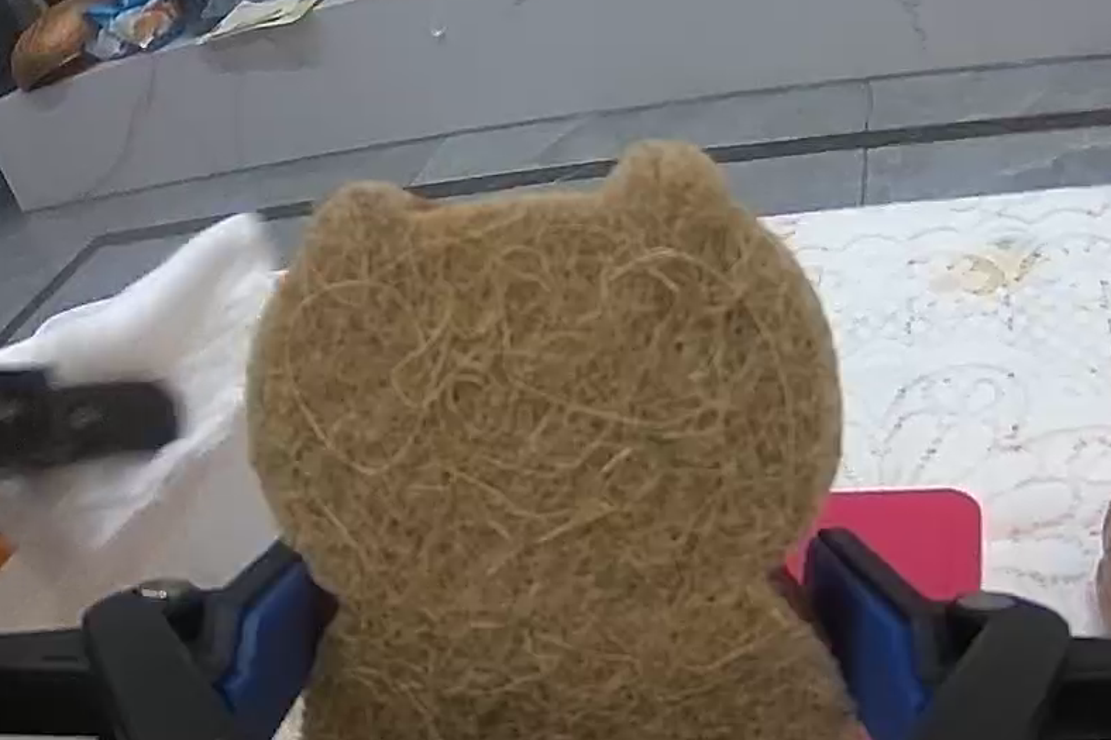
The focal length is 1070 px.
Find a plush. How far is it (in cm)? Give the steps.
Pixel: (543, 429)
Opposite edges: (274, 513), (827, 485)
Apparent span = sqrt((827 - 274)^2 + (513 - 485)^2) = 554 px
Physical span: about 5.8 cm
Depth = focal length * physical span / apparent span = 1070 * 5.8 / 554 = 11.2 cm
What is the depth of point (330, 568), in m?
0.107
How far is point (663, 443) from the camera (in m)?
0.105
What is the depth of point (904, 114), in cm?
153.5
